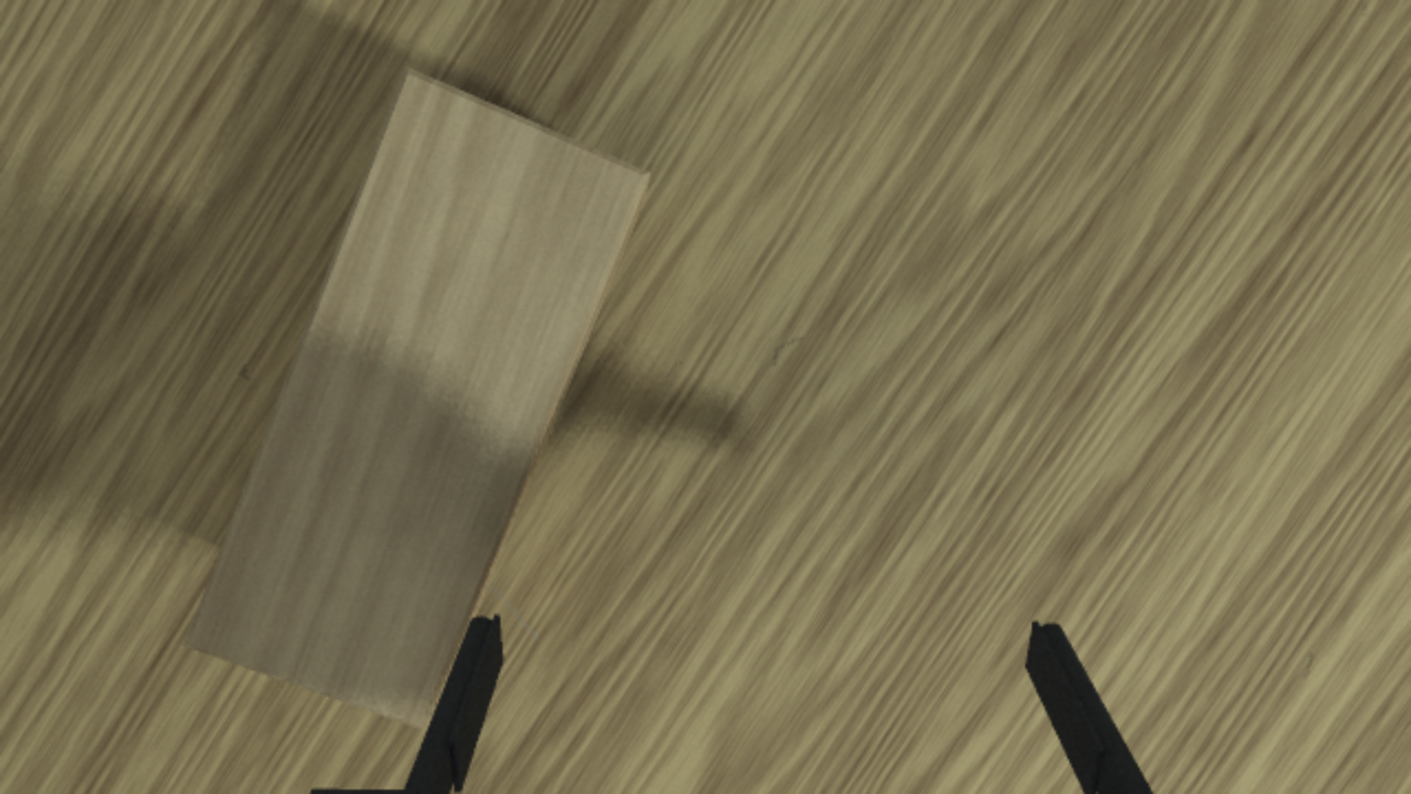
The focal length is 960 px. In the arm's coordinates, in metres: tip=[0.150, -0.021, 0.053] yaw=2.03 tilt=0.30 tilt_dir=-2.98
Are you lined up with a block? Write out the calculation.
Block: pixel (417, 402)
Spot straight below the gripper: (726, 543)
Offset right in the image ≈ -0.065 m
Offset up in the image ≈ 0.041 m
Image right, in the arm's axes = (cos(yaw), sin(yaw)) = (cos(2.03), sin(2.03)) = (-0.443, 0.896)
Image up, in the arm's axes = (-sin(yaw), cos(yaw)) = (-0.896, -0.443)
Move = offset right * image right + offset up * image up = -0.065 * (-0.443, 0.896) + 0.041 * (-0.896, -0.443) = (-0.008, -0.076) m
Goal = tip + move = (0.150, -0.021) + (-0.008, -0.076) = (0.142, -0.097) m
Distance to move = sqrt((-0.008)^2 + (-0.076)^2) = 0.076 m
Lined up (within 0.02 m)? 0.076 >= 0.02, so no
